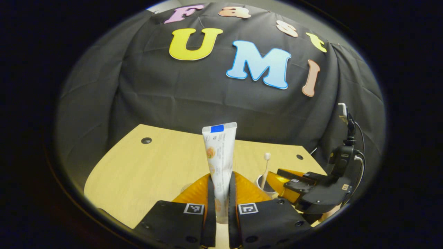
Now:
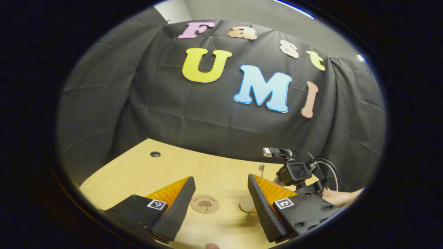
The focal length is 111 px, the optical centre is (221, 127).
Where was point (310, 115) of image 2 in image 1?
[311, 94]
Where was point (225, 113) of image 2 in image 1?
[217, 90]
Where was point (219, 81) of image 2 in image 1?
[209, 58]
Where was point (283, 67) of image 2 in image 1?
[281, 44]
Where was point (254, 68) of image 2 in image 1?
[249, 44]
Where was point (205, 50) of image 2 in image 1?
[193, 29]
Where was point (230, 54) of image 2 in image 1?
[221, 31]
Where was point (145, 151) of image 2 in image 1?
[137, 139]
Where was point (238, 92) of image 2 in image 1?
[231, 67]
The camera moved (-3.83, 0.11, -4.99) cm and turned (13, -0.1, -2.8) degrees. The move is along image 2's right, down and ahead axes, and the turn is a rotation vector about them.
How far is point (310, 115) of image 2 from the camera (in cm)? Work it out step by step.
Match in image 1: (311, 94)
Lens distortion: too large to triangulate
Estimated depth ~ 70.9 cm
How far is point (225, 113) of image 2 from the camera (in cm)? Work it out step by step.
Match in image 1: (217, 90)
Lens distortion: too large to triangulate
Estimated depth ~ 76.8 cm
